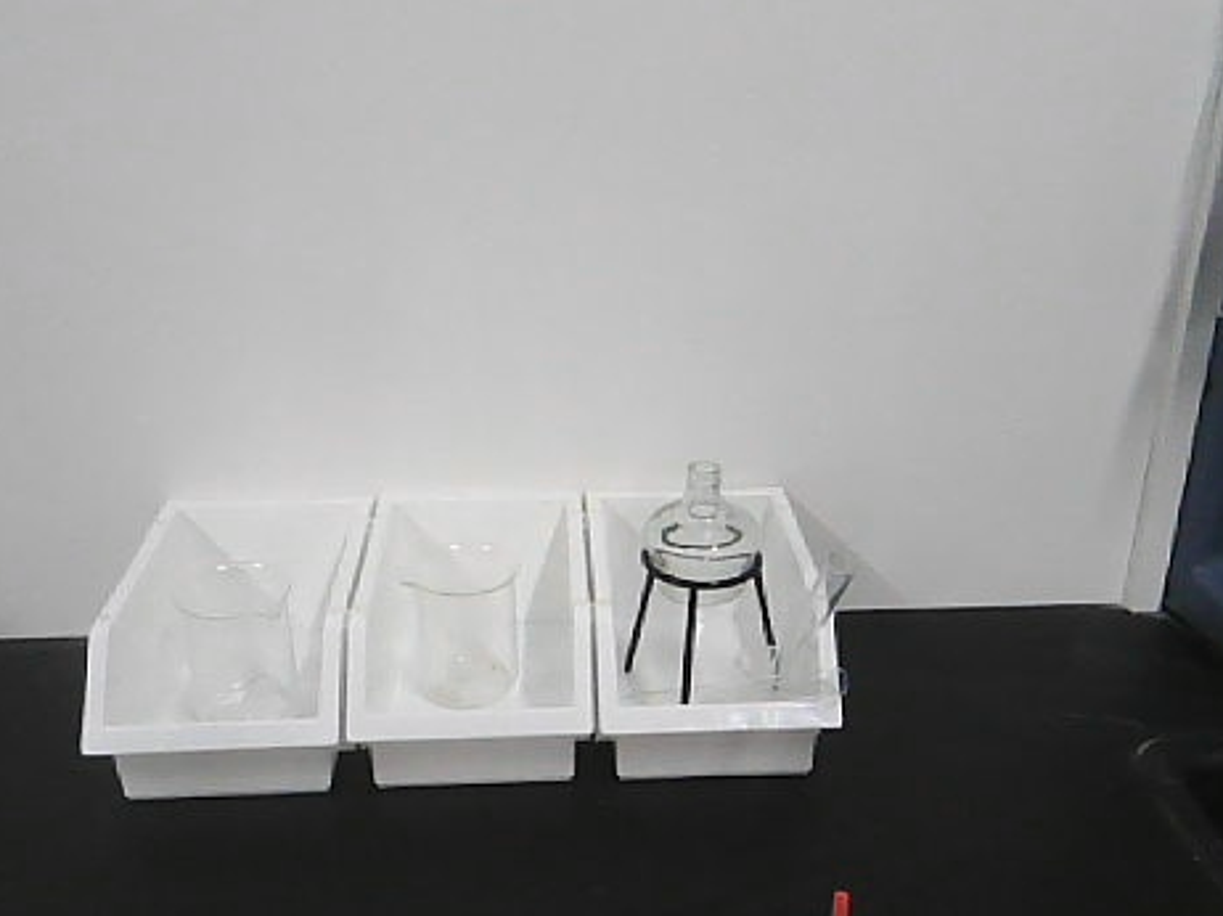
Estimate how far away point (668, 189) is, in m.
0.914
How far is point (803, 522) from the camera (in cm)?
101.8
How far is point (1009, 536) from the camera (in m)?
1.037
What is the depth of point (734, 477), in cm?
100.5
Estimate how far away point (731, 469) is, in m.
1.001
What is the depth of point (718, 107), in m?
0.893
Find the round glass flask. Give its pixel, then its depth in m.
(702, 551), 0.893 m
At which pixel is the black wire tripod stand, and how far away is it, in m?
(694, 583), 0.865 m
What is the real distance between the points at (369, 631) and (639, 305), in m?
0.308
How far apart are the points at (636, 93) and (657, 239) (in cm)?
10.0
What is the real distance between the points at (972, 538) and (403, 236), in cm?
49.7
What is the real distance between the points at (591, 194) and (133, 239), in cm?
32.1
